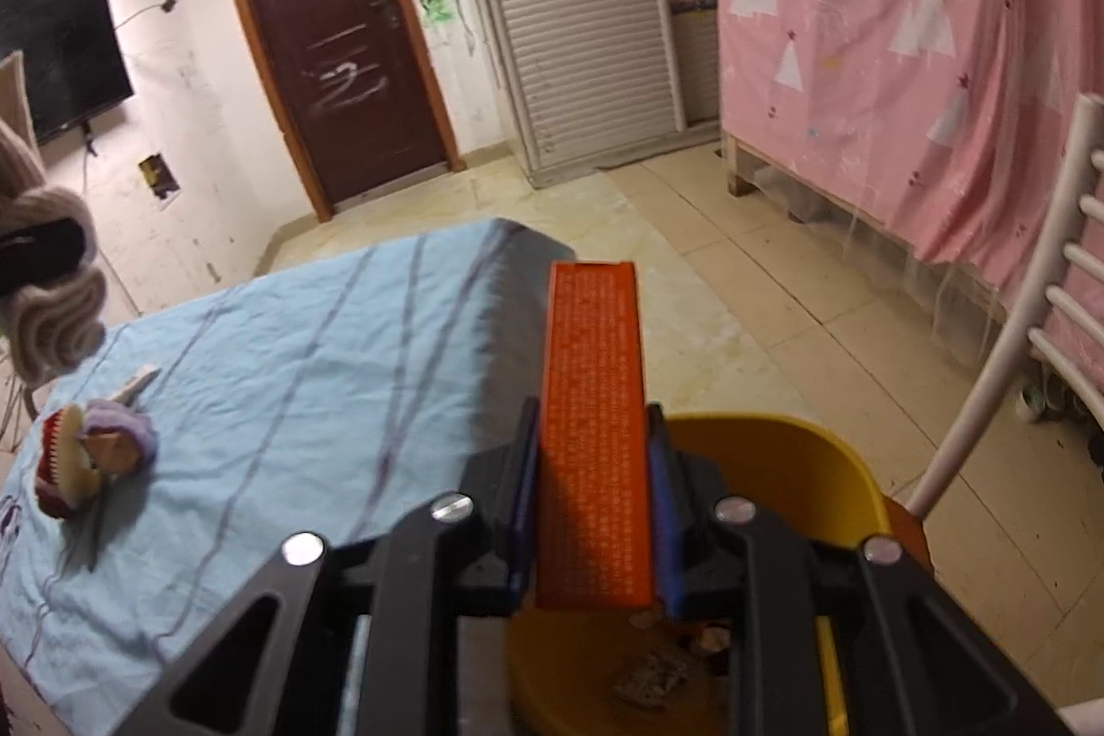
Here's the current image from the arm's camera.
0.01 m: is the orange box wider than that? Yes or no? Answer: Yes.
Compute the norm of the vector from the light blue sheet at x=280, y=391 to the orange box at x=594, y=430. Use meters. Digits only. Answer: 0.219
Where along the depth axis is the orange box, counting from the camera? Use meters. Digits only. Answer: 0.101
